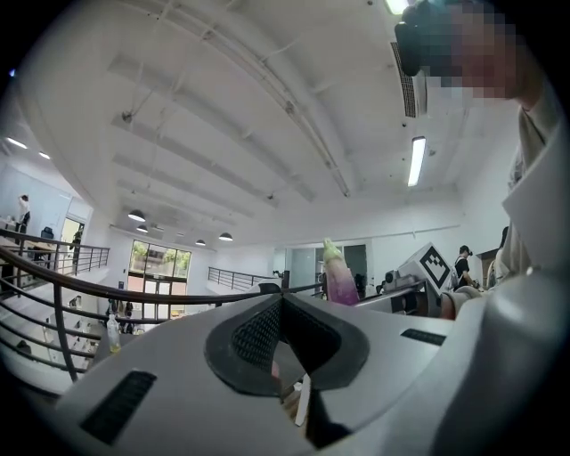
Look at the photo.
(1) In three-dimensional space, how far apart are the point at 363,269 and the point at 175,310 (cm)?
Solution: Roughly 885.4 cm.
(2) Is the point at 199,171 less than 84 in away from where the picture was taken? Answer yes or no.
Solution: no
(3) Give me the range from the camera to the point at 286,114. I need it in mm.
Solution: The point at 286,114 sits about 1471 mm away.
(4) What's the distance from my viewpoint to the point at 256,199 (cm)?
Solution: It's roughly 439.5 cm from the lens.
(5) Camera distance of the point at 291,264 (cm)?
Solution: Around 562.1 cm.
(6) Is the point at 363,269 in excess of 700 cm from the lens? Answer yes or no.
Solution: no
